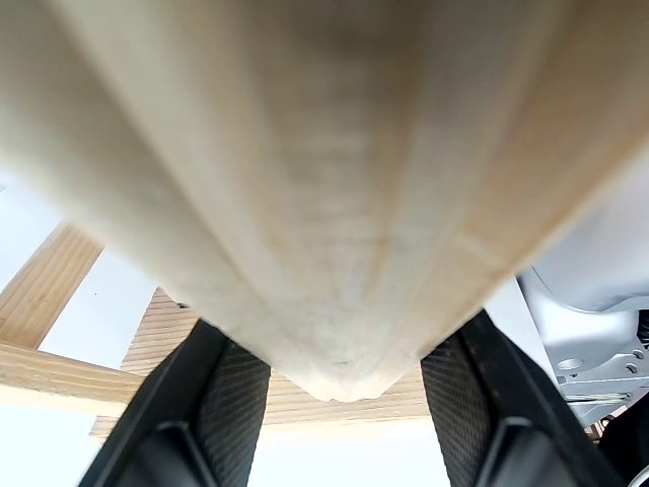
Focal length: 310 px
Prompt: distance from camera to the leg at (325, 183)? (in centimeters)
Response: 4.5 cm

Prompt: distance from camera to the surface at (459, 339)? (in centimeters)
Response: 6.4 cm

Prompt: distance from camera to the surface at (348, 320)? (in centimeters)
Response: 6.2 cm

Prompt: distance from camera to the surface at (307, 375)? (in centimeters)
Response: 8.0 cm

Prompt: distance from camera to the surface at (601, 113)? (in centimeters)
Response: 4.3 cm

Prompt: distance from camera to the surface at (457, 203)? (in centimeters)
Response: 4.8 cm

